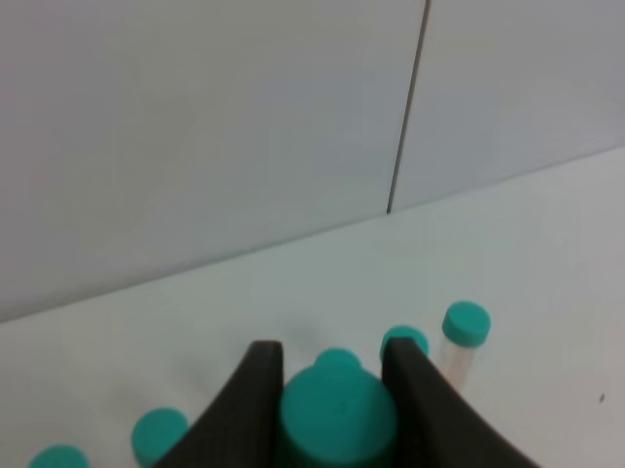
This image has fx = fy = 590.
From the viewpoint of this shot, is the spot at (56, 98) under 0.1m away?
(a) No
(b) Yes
(a)
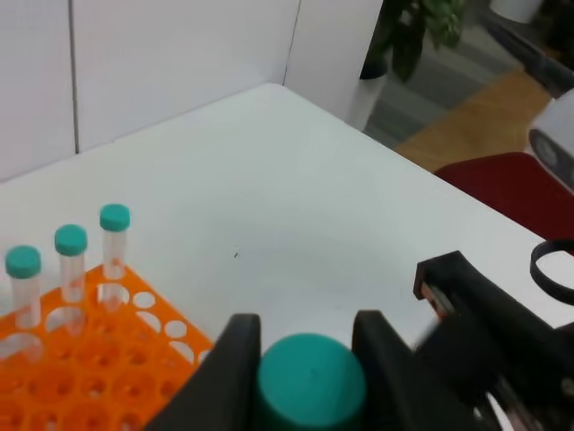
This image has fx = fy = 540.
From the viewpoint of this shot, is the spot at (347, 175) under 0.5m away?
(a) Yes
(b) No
(b)
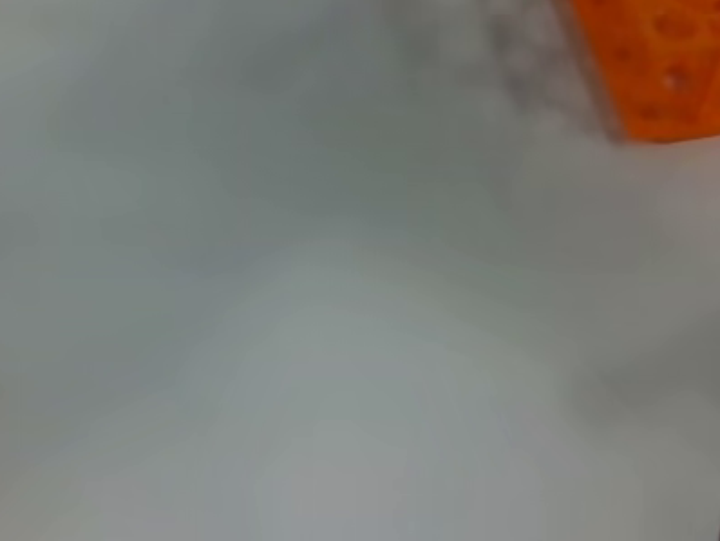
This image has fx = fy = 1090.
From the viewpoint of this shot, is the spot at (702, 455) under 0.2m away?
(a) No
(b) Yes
(a)
